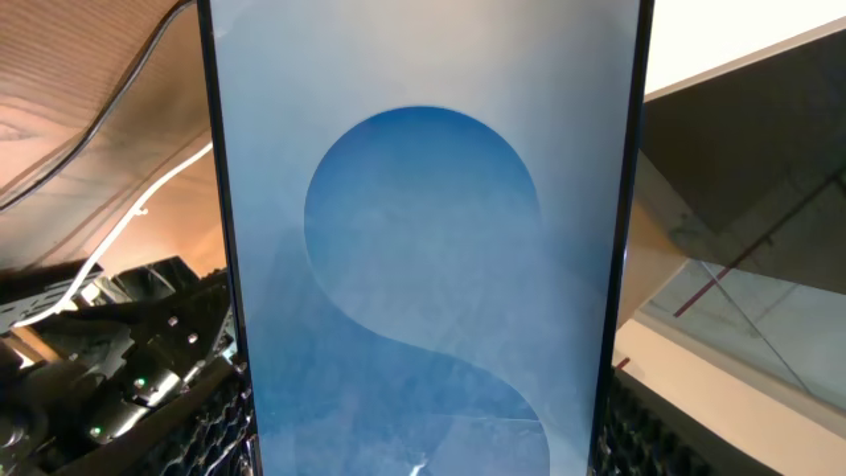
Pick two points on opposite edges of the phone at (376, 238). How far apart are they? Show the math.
Physical size ≈ 7.7 cm
Endpoints: (226, 238), (624, 238)
Size in the image = 624 − 226 = 398 px
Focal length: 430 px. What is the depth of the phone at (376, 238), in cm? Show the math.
Distance = focal length × physical size ÷ size in the image = 430 × 7.7 ÷ 398 = 8.3 cm
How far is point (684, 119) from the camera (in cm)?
73.2
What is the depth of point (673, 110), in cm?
73.4
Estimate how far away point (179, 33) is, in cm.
34.2
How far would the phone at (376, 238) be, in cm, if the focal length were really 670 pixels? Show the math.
Distance = focal length × physical size ÷ size in the image = 670 × 7.7 ÷ 398 = 13.0 cm
